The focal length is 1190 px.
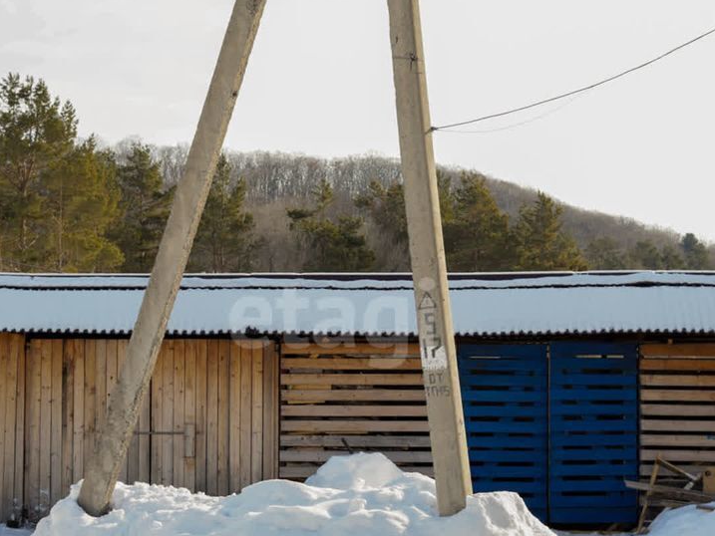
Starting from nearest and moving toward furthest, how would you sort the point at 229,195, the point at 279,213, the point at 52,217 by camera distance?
the point at 52,217 → the point at 229,195 → the point at 279,213

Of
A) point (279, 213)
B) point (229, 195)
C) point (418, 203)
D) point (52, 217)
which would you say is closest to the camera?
point (418, 203)

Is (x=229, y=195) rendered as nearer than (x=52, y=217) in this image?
No

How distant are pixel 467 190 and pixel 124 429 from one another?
33.7 metres

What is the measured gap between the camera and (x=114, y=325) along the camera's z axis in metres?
14.0

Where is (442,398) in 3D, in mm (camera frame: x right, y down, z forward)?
(639, 982, 8965)

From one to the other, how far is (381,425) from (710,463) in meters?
3.91

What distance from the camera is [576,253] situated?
143 ft

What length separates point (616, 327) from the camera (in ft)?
44.7

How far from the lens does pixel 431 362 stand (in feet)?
29.6

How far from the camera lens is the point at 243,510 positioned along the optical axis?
9.36 m

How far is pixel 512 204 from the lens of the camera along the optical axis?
2879 inches

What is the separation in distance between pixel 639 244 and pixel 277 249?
17.5 metres

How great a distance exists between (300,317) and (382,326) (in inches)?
38.8

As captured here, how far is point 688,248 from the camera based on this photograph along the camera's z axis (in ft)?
209

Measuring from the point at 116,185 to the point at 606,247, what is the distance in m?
24.7

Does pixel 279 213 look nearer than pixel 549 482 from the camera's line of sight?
No

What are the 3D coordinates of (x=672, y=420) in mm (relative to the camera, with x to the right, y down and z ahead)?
(3754, 1825, 14208)

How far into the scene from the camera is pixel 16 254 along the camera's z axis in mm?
35283

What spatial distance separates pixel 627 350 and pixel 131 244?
27.7 m

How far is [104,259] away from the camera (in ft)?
119

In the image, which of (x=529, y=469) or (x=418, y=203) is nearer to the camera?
(x=418, y=203)

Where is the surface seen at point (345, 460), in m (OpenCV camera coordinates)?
(-0.13, 2.09, 12.83)
